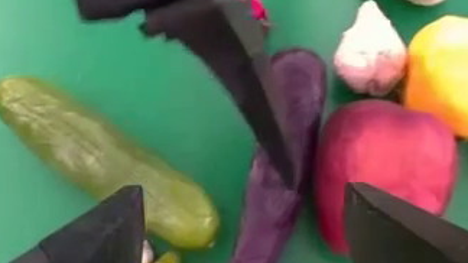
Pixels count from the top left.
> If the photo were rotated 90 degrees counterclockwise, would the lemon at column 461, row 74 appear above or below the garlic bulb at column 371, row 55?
above
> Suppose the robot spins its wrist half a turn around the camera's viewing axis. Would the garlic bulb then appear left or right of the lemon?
right
